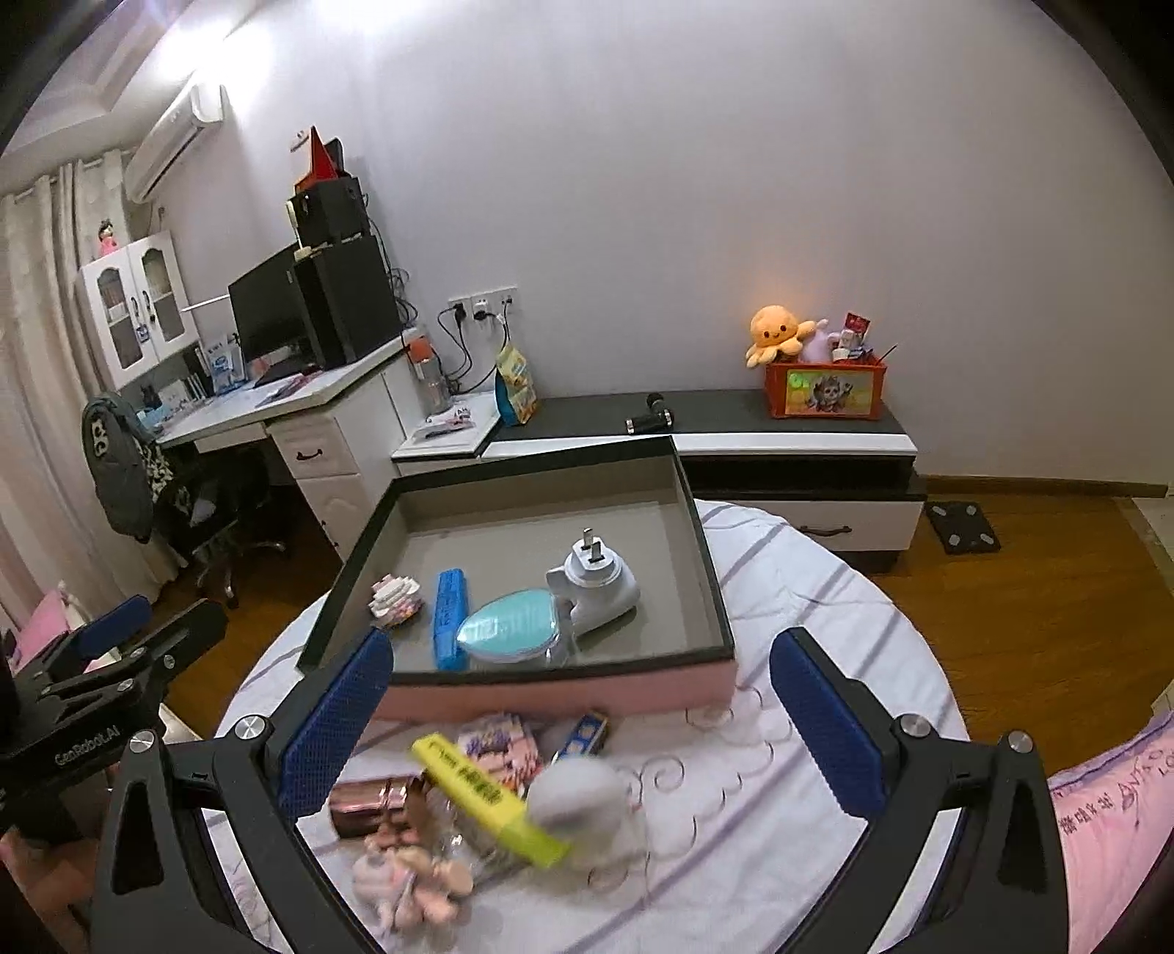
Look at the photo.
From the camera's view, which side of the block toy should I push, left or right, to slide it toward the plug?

Left.

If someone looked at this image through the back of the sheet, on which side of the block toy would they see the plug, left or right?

Left.

